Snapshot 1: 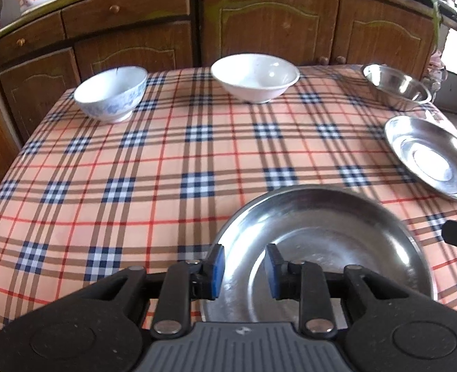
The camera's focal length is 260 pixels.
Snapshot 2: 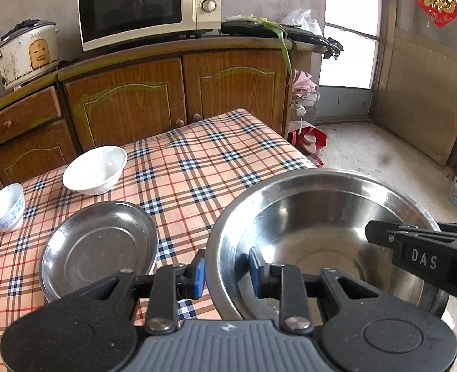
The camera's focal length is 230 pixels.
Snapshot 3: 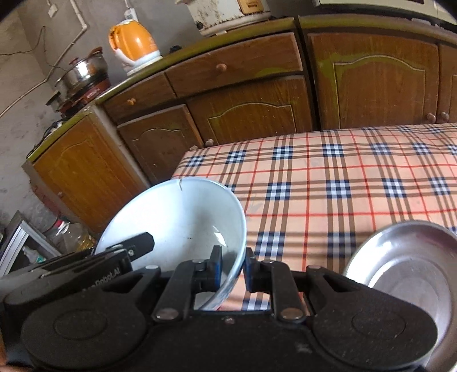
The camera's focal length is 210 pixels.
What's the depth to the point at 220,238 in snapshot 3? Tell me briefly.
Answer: Looks like 16.7 cm.
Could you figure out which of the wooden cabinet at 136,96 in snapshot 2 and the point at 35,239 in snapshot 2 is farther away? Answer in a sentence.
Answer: The more distant is the wooden cabinet at 136,96 in snapshot 2.
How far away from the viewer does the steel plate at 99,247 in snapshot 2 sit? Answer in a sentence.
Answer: I'd estimate 33.7 cm.
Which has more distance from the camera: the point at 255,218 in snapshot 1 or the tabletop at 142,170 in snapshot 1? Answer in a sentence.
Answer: That's the tabletop at 142,170 in snapshot 1.
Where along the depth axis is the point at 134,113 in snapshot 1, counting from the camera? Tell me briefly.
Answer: Roughly 42.9 cm.
